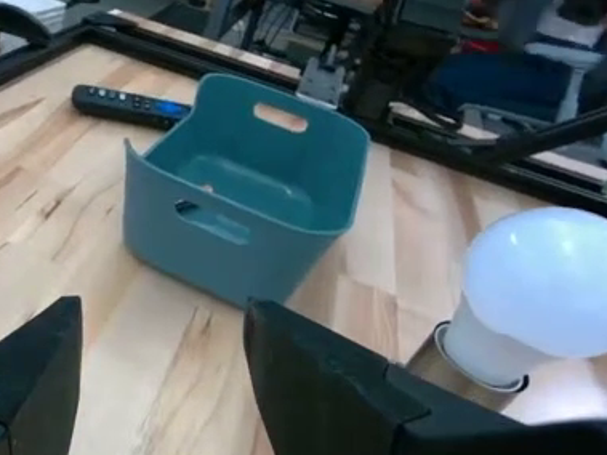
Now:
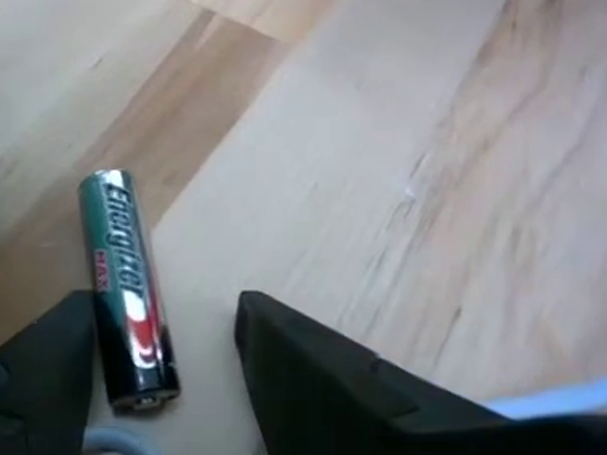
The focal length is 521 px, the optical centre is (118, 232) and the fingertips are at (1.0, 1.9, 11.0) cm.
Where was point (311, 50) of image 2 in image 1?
[101, 344]
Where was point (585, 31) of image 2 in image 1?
[219, 347]
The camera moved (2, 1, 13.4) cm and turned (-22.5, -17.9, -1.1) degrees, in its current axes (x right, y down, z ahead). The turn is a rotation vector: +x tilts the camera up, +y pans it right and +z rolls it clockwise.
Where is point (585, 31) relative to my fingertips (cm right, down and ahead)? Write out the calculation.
Same point in image 1: (219, 347)
Lens distortion: small
With the camera's turn undone = (219, 347) rotated by (22.5, 17.9, 1.1) degrees = (405, 143)
Disparity in x = 405 - 585 = -180 px
Pixels from centre = 405 - 118 = 287 px
Depth = (focal length * move right - pixels from centre * move ahead) / disparity = (521 * 2 - 287 * 13.4) / (-180) = (1042 - 3845.8) / (-180) = -2803.8 / (-180) = 15.6 cm
Right of the camera = (x - centre x) * depth / focal length = (585 - 118) * 15.6 / 521 = 14.0 cm
Down from the camera = (y - centre y) * depth / focal length = (31 - 232) * 15.6 / 521 = -6.0 cm
Offset = (right, down, depth) - fingertips = (14.0, -6.0, 15.6) - (1.0, 1.9, 11.0) = (13.0, -7.9, 4.6) cm
Would the fingertips close on that exact spot? no
